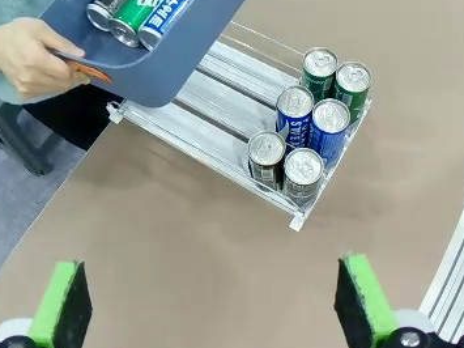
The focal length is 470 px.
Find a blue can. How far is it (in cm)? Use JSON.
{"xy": [332, 115], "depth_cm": 61.7}
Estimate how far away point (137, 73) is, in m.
0.528
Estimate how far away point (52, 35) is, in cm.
53.9
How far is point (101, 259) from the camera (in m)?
0.705
